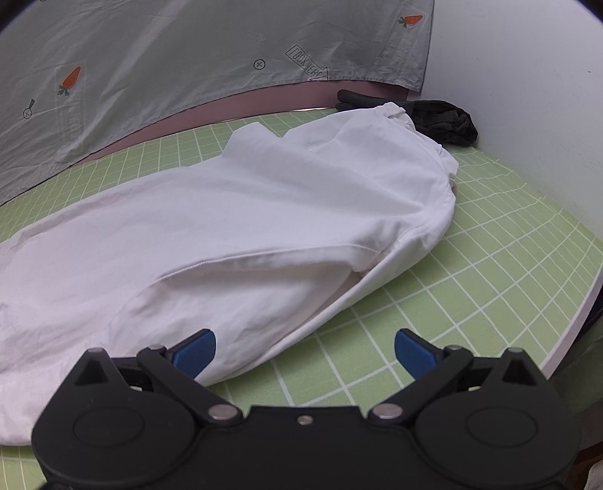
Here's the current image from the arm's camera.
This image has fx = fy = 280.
Prompt: Looking at this photo, what's the depth of the point at <178, 84> (m)? Leave out the unit.
Response: 0.479

Prompt: Give me the direct distance from the point at <129, 79> to the point at <306, 324>. Report lengths in m. Leave out the unit.
Response: 0.604

Prompt: Looking at this photo, what's the depth of the point at <306, 324> (m)? Leave out the unit.
Response: 0.197

Prompt: which of the point at <157, 247> and the point at <129, 79> does the camera see from farther away
Response: point at <129, 79>

Prompt: Could you check if the point at <109, 84> is closer to the camera than 0.2 metres? Write 1 for yes and 0 for no.
Response: 0

Prompt: Tell me the distance from the viewpoint to the point at <162, 172>. Report lengths in m. Leave out the unit.
Response: 0.346

Prompt: If I'm looking through this camera, how far away is the point at <473, 313> (m)? Leave out the unit.
Response: 0.227

Prompt: what is distance between the point at <109, 84> and the point at <157, 247>
Report lengths in m. Leave out the unit.
Response: 0.457

